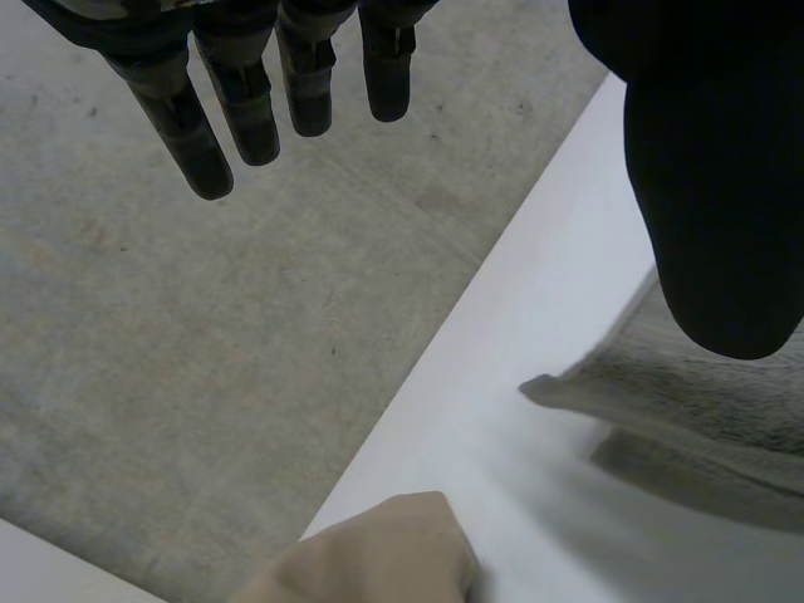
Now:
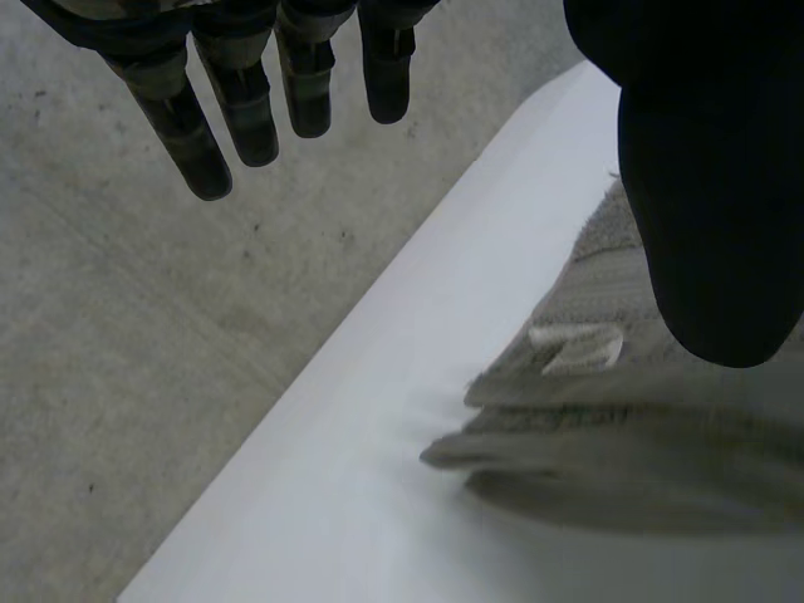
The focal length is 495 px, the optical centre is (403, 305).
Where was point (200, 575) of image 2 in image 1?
[451, 400]
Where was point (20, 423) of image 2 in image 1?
[276, 299]
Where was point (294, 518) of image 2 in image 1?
[544, 334]
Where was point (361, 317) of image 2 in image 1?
[552, 181]
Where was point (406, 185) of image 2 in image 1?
[580, 45]
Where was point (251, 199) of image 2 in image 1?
[432, 81]
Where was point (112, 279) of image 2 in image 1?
[325, 171]
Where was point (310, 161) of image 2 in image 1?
[483, 34]
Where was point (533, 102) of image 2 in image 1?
out of view
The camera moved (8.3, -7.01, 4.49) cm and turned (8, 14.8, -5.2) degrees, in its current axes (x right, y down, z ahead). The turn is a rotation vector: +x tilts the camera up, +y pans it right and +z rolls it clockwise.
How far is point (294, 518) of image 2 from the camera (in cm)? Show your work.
Match in image 1: (544, 334)
Lens distortion: small
Without the rotation = (544, 334) rotated by (-8, -14.8, 5.2) degrees = (408, 409)
Disparity in x = 408 - 294 = 114 px
Pixels from centre = 408 - 403 = 5 px
Depth = (focal length × move right - pixels from centre × move ahead) / disparity = (495 × 8.3 - 5 × 4.49) / 114 = (4108.5 - 22.45) / 114 = 4086.05 / 114 = 35.8 cm
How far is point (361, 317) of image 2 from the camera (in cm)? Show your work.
Match in image 1: (552, 181)
Lens distortion: small
Without the rotation = (552, 181) rotated by (-8, -14.8, 5.2) degrees = (425, 264)
Disparity in x = 425 - 361 = 64 px
Pixels from centre = 425 - 403 = 22 px
Depth = (focal length × move right - pixels from centre × move ahead) / disparity = (495 × 8.3 - 22 × 4.49) / 64 = (4108.5 - 98.78) / 64 = 4009.72 / 64 = 62.7 cm
